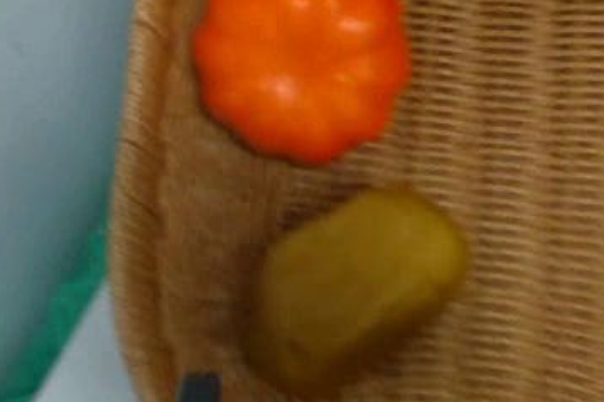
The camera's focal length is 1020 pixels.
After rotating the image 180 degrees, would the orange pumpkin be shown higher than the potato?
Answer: no
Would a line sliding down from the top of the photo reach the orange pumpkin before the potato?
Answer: yes
